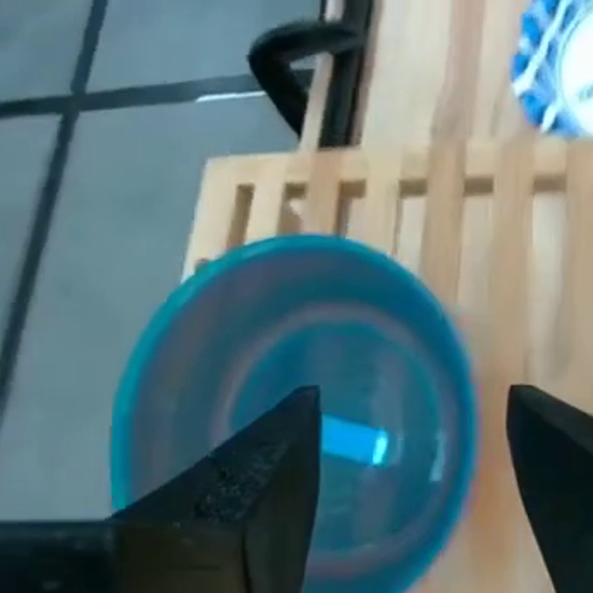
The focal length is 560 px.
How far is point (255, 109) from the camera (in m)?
1.651
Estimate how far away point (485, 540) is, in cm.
20.7
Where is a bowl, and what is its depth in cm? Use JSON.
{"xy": [303, 311], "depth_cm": 20.8}
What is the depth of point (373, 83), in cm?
45.6
